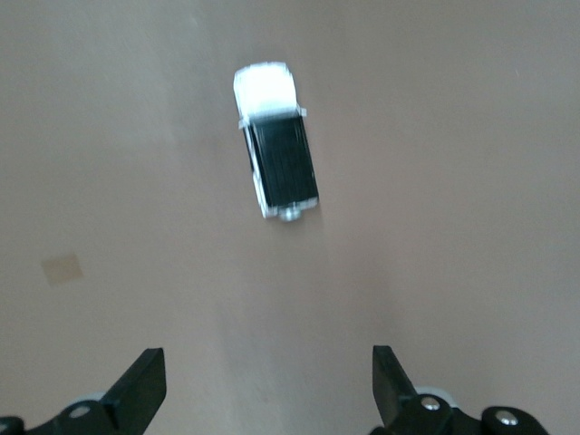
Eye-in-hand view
Q1. How much larger is the depth of point (549, 129) than that of point (212, 82)? Measure in cm. Roughly is fine. Answer in a sentence.
A1. It's 5 cm deeper.

Q2. how far between point (244, 280) and point (339, 262)
Measure in cm. Roughly is fine. Tell me briefly.
A2. 9 cm or so.

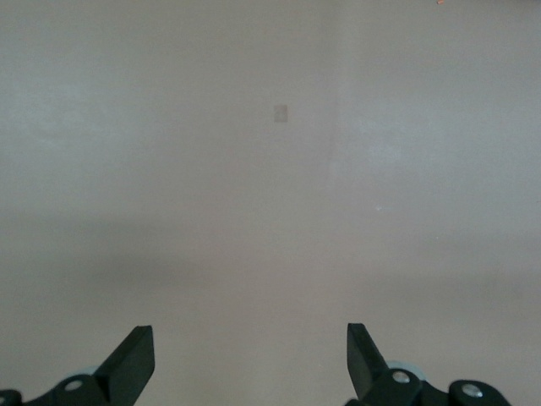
Q3. how far between point (77, 339) and point (407, 131)
Measure in cm. Roughly is fine. Tell me briefly.
A3. 70 cm or so.

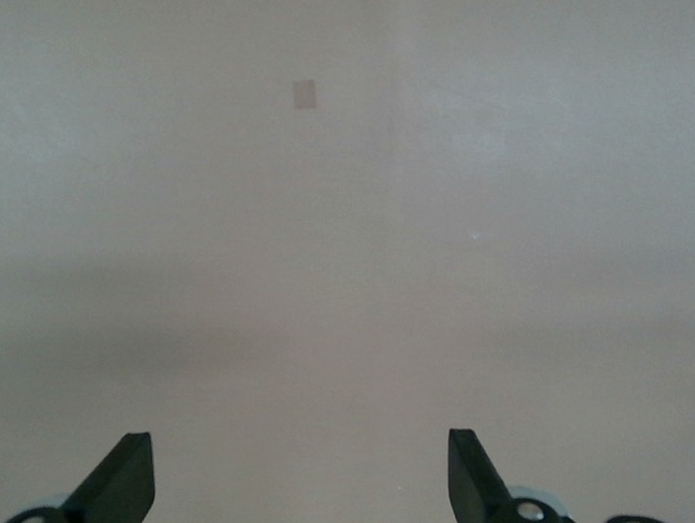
Q4. how far between point (41, 51) and point (580, 508)
Measure in cm. Roughly is fine. Tell me briefly.
A4. 82 cm or so.

